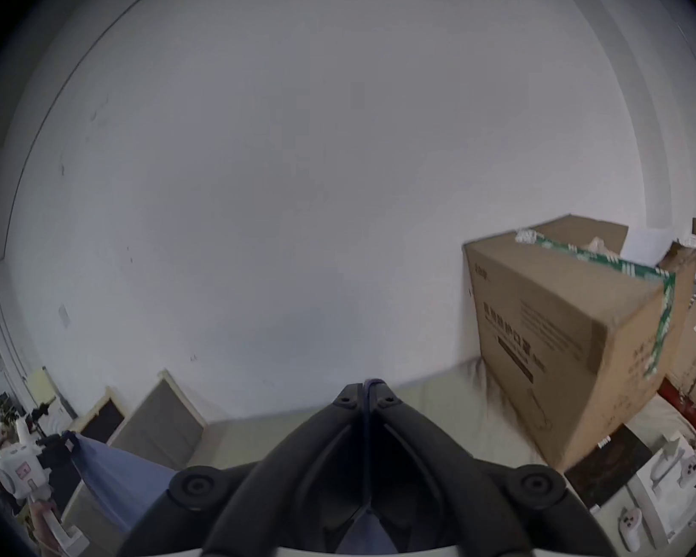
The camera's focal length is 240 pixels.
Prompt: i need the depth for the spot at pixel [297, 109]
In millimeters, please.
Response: Around 647 millimeters

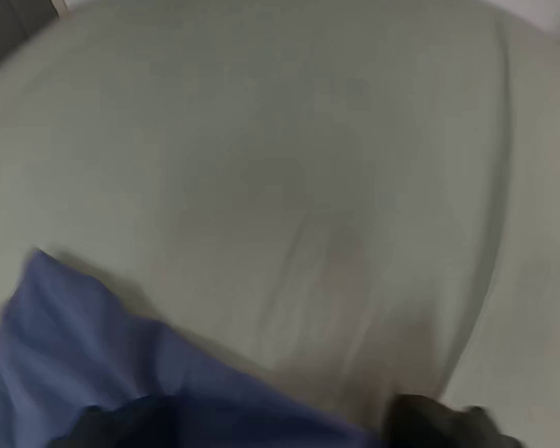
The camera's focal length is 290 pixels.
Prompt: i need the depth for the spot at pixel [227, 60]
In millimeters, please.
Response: Around 150 millimeters

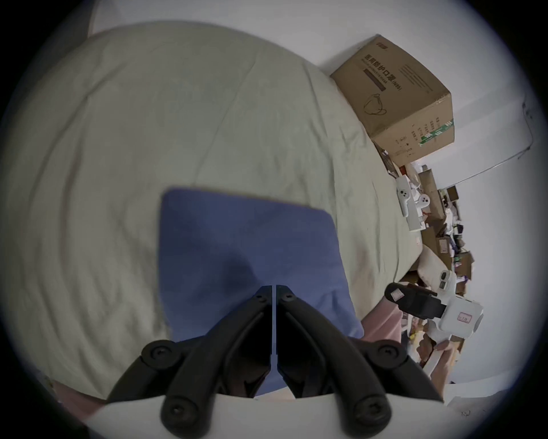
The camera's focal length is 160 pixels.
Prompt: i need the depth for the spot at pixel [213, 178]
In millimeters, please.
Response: Around 173 millimeters

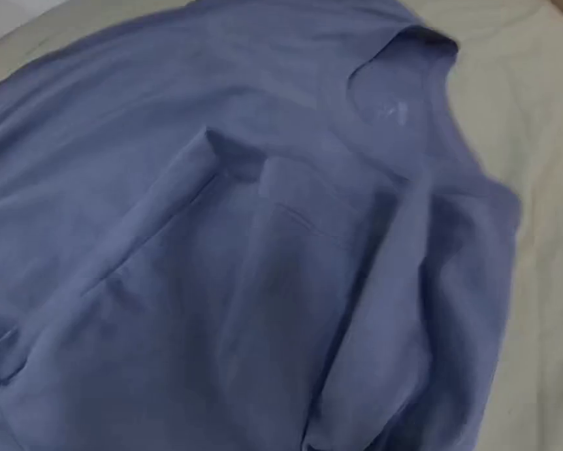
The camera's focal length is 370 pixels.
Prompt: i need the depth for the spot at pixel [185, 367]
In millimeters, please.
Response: Around 131 millimeters

